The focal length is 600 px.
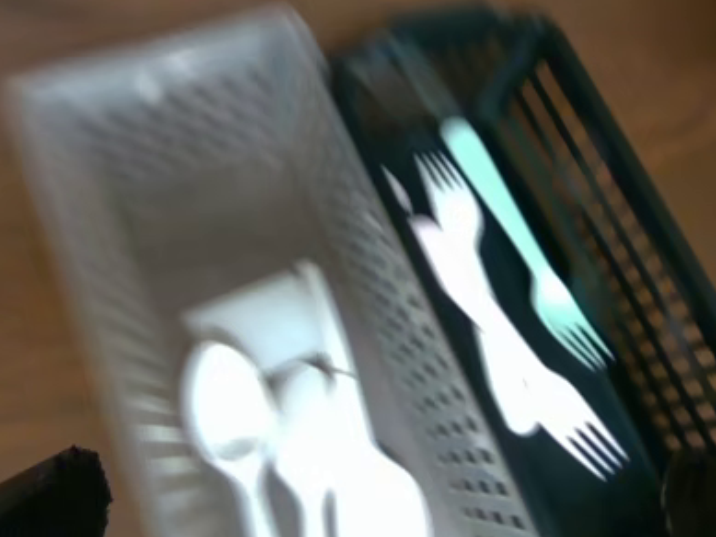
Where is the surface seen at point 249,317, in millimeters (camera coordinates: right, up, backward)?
(-57, -26, -315)

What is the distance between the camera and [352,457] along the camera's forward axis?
301mm

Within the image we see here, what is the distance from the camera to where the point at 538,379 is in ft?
1.008

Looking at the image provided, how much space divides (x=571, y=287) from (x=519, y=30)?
0.453 feet

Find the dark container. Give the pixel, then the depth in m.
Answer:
(652, 308), 0.284 m

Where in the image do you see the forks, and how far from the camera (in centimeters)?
[525, 354], 31.1 centimeters

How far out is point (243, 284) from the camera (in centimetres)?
32.1

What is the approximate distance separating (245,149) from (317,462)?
174 mm

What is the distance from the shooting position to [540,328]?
1.047ft

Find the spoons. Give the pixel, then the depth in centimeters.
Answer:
[306, 440], 30.1 centimeters

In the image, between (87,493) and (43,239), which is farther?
(43,239)

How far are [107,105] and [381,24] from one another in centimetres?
19.1

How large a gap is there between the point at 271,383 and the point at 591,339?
17.2 cm

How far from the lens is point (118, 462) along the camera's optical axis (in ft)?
0.950

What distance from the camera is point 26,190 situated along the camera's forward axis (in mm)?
324

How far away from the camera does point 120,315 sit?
0.846 feet

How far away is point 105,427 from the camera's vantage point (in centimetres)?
29.3

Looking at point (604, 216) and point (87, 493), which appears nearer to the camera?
point (87, 493)

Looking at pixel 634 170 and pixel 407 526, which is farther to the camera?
pixel 407 526

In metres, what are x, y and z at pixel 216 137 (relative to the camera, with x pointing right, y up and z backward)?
(-0.075, 0.069, -0.319)
